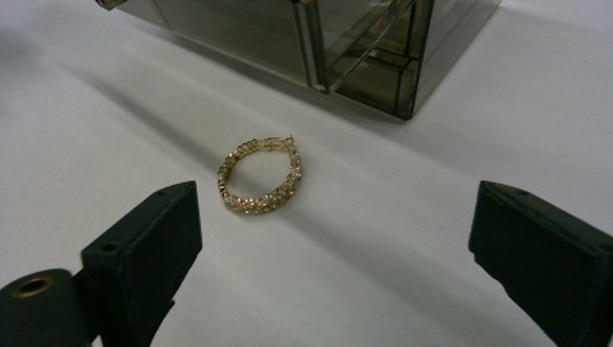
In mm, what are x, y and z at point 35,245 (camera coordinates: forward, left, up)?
(160, 139, -37)

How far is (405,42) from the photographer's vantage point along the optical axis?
13.7 centimetres

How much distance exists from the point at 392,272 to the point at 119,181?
154 millimetres

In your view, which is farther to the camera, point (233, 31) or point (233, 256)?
point (233, 256)

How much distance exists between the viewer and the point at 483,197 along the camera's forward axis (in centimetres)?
8.4

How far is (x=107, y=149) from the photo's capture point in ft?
0.635

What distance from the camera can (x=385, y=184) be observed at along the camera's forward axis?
0.498ft

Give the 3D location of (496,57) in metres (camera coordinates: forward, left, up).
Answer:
(0.193, -0.118, 0.072)

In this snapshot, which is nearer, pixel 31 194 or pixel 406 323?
pixel 406 323

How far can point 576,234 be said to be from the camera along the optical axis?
61 millimetres

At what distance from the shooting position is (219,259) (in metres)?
0.142

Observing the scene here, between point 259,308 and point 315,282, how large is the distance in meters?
0.025

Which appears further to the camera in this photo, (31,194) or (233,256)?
(31,194)

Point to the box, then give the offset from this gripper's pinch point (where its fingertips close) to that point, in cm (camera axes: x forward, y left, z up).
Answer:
(304, 44), offset (-3.1, 0.9, 4.0)

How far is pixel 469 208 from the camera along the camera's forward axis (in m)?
0.139

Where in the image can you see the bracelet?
(262,177)

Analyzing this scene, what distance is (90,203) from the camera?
0.171 metres

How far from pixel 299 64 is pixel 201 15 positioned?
0.042 metres

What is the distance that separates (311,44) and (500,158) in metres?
0.120
